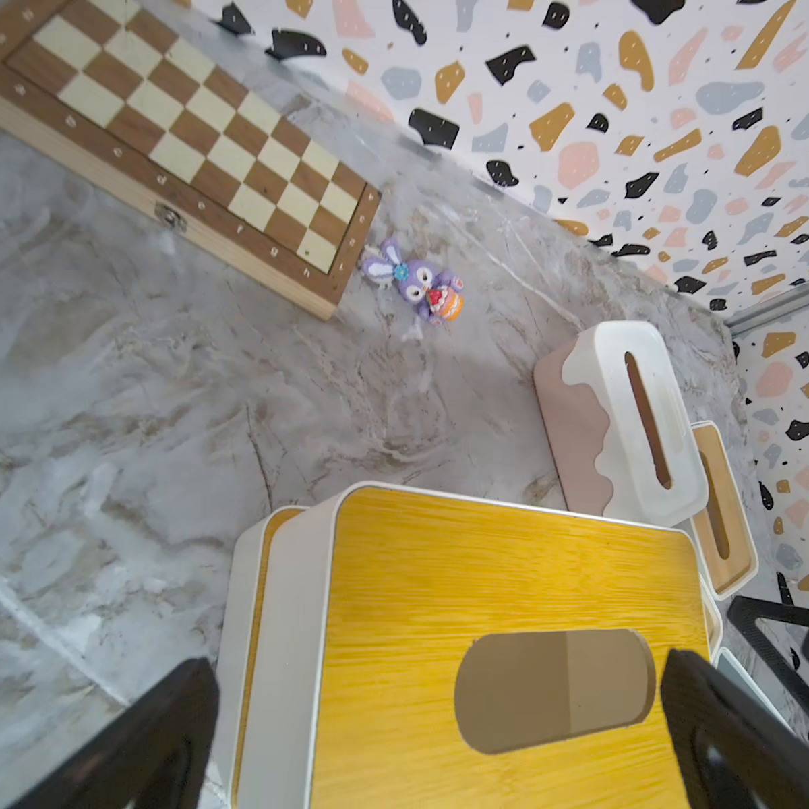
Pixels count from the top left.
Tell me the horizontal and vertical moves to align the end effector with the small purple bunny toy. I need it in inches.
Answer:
0.4 to the left, then 0.2 up
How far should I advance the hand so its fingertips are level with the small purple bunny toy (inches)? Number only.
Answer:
13.7
